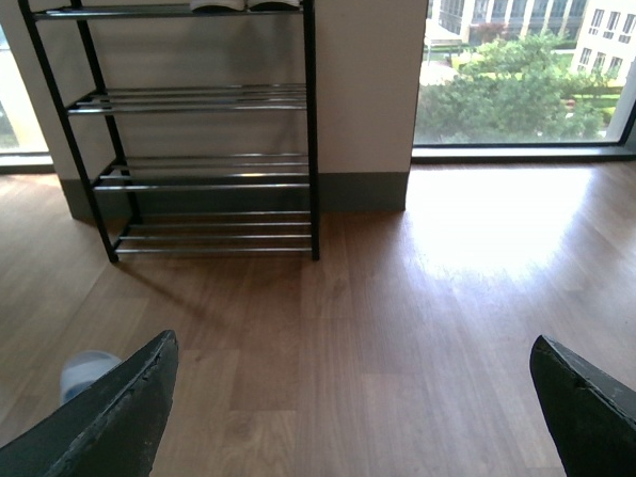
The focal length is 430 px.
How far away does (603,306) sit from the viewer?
865mm

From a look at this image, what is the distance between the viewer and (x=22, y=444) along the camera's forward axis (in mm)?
63

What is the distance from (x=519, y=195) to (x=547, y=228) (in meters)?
0.208

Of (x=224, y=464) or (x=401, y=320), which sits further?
(x=401, y=320)

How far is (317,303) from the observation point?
0.885 meters

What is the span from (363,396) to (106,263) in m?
0.704

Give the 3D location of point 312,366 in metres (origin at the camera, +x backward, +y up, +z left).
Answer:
(-0.740, -0.225, 0.010)

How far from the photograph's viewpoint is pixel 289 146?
116.4 cm

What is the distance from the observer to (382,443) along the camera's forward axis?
61.9 cm

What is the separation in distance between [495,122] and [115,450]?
1.685 metres

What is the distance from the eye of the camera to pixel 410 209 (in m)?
1.251

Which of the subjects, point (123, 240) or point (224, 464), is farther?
point (123, 240)

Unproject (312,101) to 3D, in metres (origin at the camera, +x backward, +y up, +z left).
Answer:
(-0.884, 0.282, 0.012)

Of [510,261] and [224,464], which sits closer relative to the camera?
[224,464]

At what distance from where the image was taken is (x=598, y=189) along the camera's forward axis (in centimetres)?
136.9

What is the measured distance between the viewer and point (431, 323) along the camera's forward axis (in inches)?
32.58

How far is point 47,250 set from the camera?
3.535ft

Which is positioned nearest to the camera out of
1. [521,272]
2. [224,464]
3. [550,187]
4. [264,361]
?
[224,464]

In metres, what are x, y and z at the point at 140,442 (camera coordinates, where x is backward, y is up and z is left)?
(-0.080, -0.039, 0.034)

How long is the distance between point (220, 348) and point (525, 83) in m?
1.361

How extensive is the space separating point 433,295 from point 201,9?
71.1cm

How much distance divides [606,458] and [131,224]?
126.1 cm

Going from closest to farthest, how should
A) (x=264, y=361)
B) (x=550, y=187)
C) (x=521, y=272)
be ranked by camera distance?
(x=264, y=361), (x=521, y=272), (x=550, y=187)
